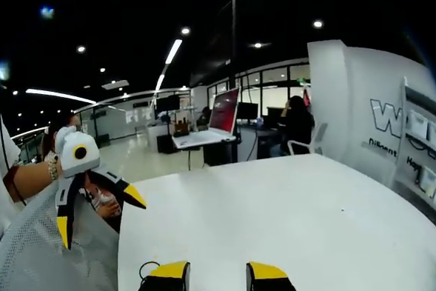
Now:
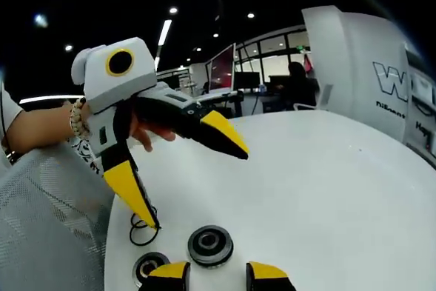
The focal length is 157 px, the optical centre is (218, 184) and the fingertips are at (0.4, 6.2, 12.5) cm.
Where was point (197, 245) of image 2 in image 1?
out of view
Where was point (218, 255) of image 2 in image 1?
out of view
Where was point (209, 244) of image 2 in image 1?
out of view
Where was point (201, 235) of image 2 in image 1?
out of view
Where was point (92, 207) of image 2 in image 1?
[100, 246]
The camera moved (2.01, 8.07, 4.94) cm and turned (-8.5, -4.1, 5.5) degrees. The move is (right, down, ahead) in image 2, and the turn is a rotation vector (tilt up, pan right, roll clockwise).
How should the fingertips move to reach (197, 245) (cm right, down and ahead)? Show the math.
Match in image 1: out of view, so can't triangulate
Depth by eye ≈ 13.5 cm
Right of the camera ≈ -1.9 cm
Down from the camera ≈ 5.5 cm
From the fingertips = (right, down, depth) - fingertips = (-1.9, 5.5, 13.5) - (0.4, 6.2, 12.5) = (-2.3, -0.7, 1.0) cm
Would closing now pinch that exact spot? maybe
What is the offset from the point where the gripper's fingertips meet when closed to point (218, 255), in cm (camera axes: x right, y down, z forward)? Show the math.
Match in image 1: out of view, so can't triangulate
Depth by eye ≈ 12.5 cm
Right of the camera ≈ 0.0 cm
Down from the camera ≈ 6.1 cm
From the fingertips = (right, down, depth) - fingertips = (0.0, 6.1, 12.5) - (0.4, 6.2, 12.5) = (-0.4, -0.1, 0.0) cm
Would closing now pinch that exact spot? yes
